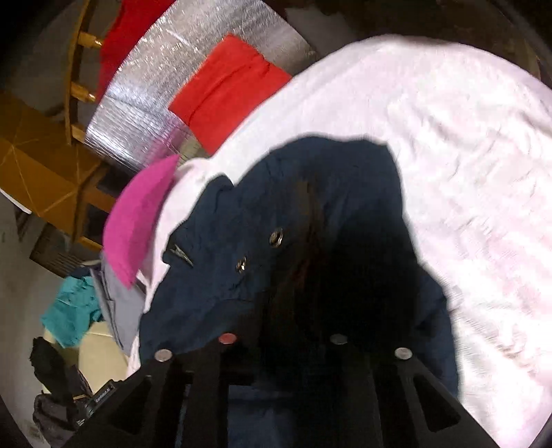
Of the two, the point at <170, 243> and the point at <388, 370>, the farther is the point at <170, 243>.
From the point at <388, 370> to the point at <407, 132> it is 8.9 inches.
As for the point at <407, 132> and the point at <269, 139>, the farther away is the point at <269, 139>.
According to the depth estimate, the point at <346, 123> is 9.8 inches from the camera.
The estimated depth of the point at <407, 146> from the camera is 6.9 inches.
